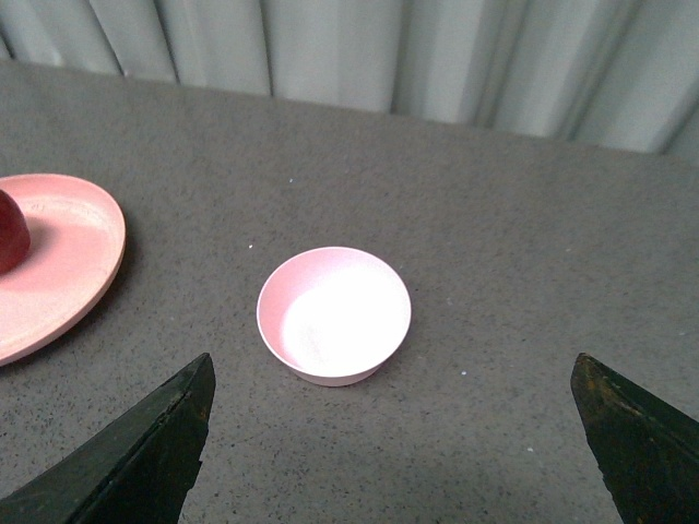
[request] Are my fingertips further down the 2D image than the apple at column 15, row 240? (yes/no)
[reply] Yes.
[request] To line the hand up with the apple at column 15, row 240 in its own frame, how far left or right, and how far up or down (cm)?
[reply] To center the apple at column 15, row 240 on the tool axis, the gripper moves 31.4 centimetres to the left and 10.6 centimetres down.
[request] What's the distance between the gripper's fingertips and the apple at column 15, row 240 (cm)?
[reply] The gap between the jaw tips and the apple at column 15, row 240 is about 43.1 centimetres.
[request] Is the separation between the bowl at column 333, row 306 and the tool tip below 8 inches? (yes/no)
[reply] No
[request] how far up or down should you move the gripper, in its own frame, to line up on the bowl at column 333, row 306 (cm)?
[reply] The TCP, moving up or down in the end effector's frame to center on the bowl at column 333, row 306, needs to go 15.8 centimetres down.
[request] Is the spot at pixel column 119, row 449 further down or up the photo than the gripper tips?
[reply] The spot at pixel column 119, row 449 is further down in the photo.
